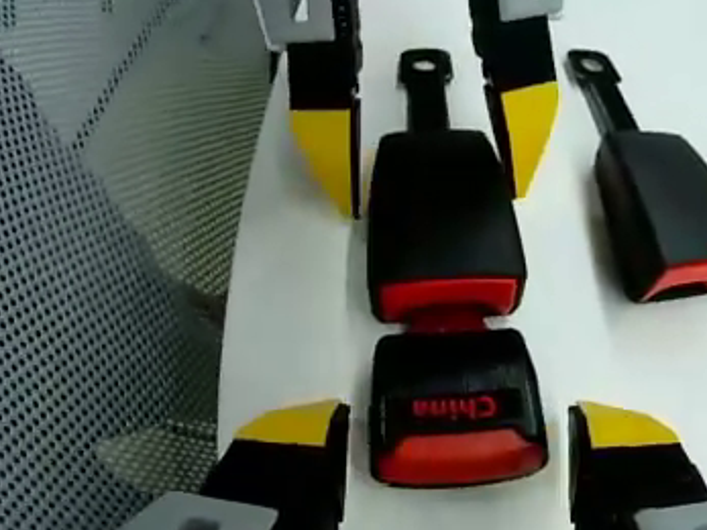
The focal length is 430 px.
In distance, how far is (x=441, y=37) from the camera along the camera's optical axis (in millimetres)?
233

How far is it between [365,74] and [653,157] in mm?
157

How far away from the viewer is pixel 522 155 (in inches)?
5.81

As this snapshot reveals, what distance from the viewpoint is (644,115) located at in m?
0.185

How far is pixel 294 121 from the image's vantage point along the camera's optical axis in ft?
0.480

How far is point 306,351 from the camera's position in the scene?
15.8 cm

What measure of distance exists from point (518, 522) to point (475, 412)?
51 millimetres

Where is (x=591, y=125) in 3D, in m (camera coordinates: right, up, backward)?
(0.120, 0.069, -0.186)

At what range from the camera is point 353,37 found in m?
0.127

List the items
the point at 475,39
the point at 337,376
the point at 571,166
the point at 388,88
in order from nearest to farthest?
the point at 475,39, the point at 337,376, the point at 571,166, the point at 388,88

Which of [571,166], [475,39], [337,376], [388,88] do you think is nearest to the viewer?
[475,39]

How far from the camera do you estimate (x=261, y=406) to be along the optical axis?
0.493ft

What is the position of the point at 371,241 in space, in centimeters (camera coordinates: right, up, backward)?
(0.6, 0.8, -14.2)

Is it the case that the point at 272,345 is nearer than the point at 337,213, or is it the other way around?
the point at 272,345

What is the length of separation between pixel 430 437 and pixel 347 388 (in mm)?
45

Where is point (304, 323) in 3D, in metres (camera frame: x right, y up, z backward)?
(-0.019, -0.022, -0.163)

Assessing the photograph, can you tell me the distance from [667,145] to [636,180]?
0.029 meters

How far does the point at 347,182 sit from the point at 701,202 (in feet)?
0.459

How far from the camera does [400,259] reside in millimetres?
135

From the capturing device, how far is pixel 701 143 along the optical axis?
0.171 metres

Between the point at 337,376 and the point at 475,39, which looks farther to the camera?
the point at 337,376
